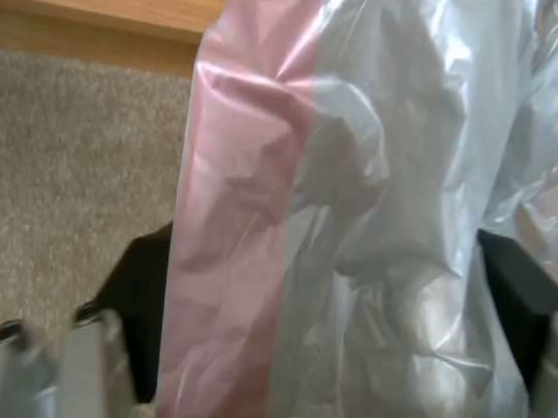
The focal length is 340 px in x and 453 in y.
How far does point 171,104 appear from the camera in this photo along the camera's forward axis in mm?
383

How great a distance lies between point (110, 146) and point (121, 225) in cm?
6.6

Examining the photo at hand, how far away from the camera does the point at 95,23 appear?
1.095 ft

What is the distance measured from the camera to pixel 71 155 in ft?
1.132

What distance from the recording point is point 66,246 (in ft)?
1.055

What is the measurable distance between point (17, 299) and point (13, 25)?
0.662 feet

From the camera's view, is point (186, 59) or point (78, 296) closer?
point (78, 296)

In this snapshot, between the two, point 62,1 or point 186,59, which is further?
point 186,59

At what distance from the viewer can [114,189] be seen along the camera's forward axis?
34.5 centimetres

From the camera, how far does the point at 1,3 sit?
317 mm

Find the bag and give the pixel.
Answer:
(379, 231)

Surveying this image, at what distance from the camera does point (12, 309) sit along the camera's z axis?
0.981 feet

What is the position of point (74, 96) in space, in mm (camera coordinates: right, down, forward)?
(-216, -89, 361)

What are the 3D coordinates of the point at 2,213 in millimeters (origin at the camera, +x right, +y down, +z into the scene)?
(-257, 3, 317)

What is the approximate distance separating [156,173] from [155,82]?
3.26 inches

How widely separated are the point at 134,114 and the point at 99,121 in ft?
0.116

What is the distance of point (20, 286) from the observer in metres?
0.305
